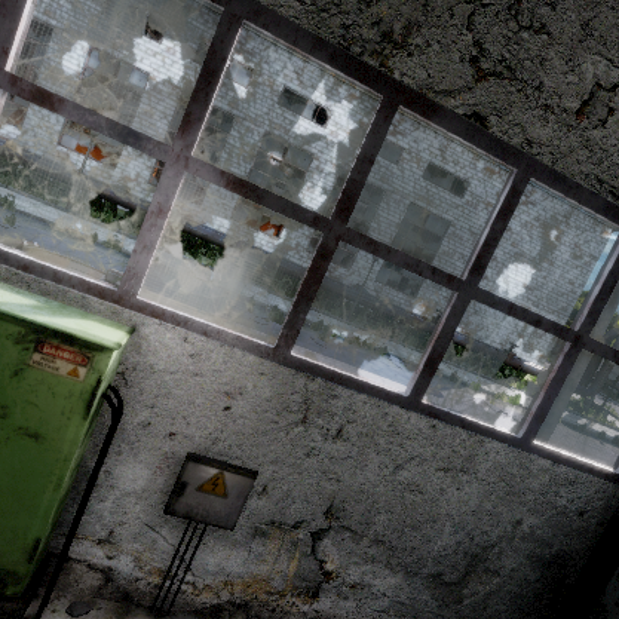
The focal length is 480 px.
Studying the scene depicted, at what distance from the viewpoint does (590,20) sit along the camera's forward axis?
363 cm

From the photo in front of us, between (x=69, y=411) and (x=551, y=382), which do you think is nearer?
(x=69, y=411)

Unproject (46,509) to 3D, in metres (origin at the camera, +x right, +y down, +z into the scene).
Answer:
(-1.89, 1.47, 3.74)

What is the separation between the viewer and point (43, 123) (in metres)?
25.1

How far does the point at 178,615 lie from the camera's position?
15.1 ft

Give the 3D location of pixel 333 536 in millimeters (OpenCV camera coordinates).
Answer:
(257, 2178, 4573)

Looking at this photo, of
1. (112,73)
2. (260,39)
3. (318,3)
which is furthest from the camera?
(112,73)

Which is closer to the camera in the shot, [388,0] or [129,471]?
[388,0]

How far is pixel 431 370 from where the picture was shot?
14.1 feet

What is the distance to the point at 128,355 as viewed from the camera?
4.00 m

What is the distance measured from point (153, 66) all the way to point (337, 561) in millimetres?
26151

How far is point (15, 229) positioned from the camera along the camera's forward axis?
14886 millimetres

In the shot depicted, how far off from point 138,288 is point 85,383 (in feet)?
2.67

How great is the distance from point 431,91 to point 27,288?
344 centimetres

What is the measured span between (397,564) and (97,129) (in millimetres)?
4685

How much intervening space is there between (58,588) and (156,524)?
100 centimetres

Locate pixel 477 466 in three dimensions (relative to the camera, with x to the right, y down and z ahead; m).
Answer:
(1.68, 1.55, 4.54)

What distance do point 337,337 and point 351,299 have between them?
18.8 feet

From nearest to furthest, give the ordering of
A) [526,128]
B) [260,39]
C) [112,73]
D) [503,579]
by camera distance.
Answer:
[526,128]
[503,579]
[260,39]
[112,73]

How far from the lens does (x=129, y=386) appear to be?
4.06 m

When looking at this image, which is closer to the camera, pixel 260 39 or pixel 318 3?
pixel 318 3

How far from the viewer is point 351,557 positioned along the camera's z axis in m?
4.65

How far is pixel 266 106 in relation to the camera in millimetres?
25572
